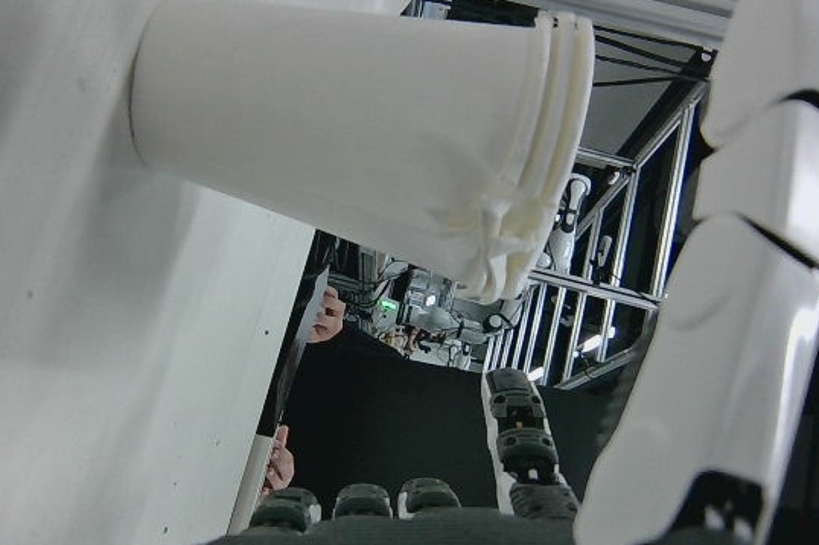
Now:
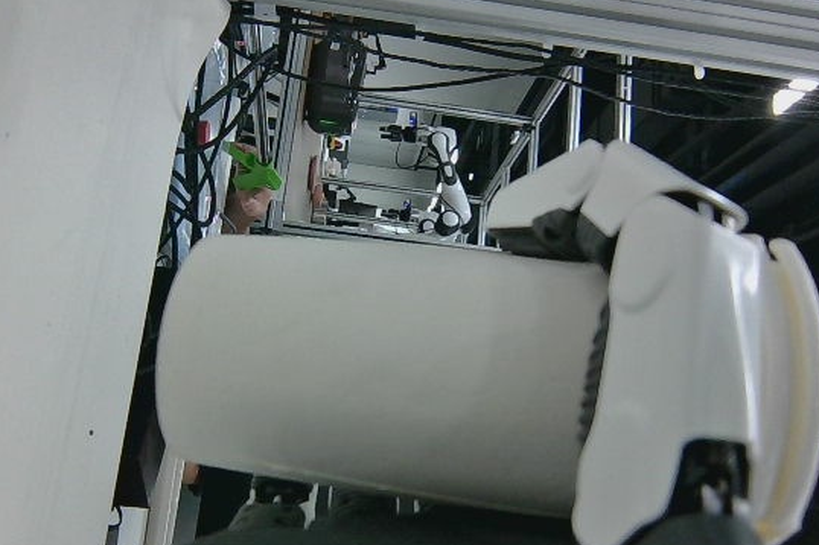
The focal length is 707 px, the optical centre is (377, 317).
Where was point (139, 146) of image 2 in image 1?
hidden
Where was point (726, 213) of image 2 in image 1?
on the gripper
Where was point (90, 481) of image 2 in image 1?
[258, 380]
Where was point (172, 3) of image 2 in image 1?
out of view
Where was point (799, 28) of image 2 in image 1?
out of view
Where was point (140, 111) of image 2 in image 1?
hidden
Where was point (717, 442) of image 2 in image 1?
on the gripper
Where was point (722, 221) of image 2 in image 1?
on the gripper
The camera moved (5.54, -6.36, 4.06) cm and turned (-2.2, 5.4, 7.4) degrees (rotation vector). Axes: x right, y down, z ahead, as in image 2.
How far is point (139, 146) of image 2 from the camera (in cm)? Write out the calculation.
Match in image 1: hidden, so can't triangulate
Depth ≈ 45.6 cm
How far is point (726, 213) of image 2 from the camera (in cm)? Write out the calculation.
Match in image 1: it moves with the camera, so can't triangulate
Depth ≈ 9.3 cm
